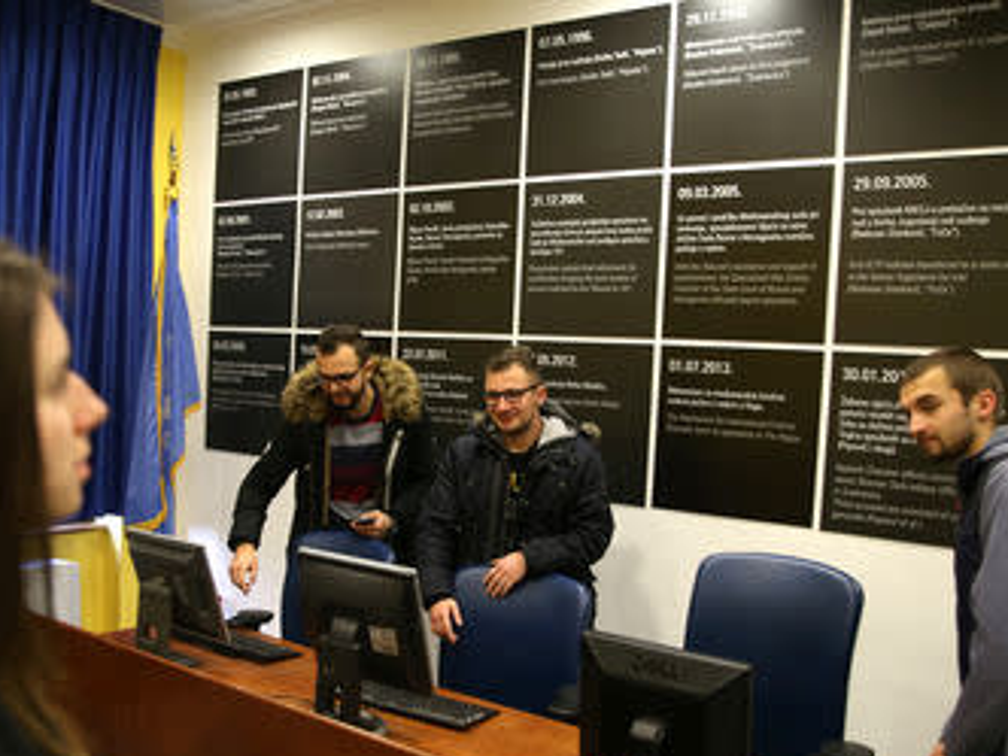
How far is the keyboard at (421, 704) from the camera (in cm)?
229.7
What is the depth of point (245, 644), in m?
2.76
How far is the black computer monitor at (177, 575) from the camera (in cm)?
254.3
